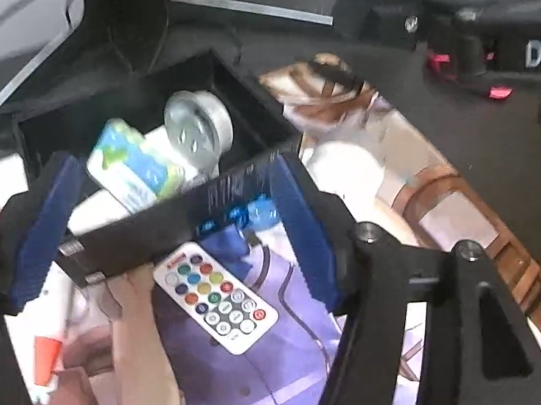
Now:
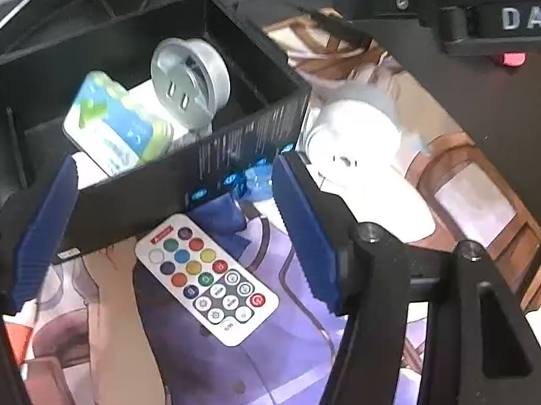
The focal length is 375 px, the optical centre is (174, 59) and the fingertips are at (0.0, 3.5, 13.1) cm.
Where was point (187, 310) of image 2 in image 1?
[198, 324]
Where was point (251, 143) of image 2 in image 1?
[252, 182]
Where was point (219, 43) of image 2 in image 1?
[224, 94]
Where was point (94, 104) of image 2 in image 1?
[115, 150]
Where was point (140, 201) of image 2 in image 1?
[156, 232]
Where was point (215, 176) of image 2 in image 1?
[221, 210]
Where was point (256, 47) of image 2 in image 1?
[255, 99]
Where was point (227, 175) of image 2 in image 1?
[231, 209]
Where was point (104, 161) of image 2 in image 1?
[125, 199]
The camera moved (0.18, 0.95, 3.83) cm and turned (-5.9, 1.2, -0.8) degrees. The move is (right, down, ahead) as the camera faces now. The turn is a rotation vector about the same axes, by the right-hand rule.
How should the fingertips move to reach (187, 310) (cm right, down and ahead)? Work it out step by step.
In image 1: (198, 324)
Lens distortion: too large to triangulate
Depth by eye ≈ 17.6 cm
Right of the camera ≈ 0.7 cm
Down from the camera ≈ 14.1 cm
Offset = (right, down, depth) − fingertips = (0.7, 14.1, 17.6) − (0.0, 3.5, 13.1) = (0.7, 10.6, 4.5) cm
Between the fingers? no
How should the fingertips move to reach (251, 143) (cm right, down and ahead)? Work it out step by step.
In image 1: (252, 182)
Lens distortion: too large to triangulate
Depth by eye ≈ 20.2 cm
Right of the camera ≈ 4.3 cm
Down from the camera ≈ 4.7 cm
Offset = (right, down, depth) − fingertips = (4.3, 4.7, 20.2) − (0.0, 3.5, 13.1) = (4.3, 1.2, 7.1) cm
Between the fingers? no
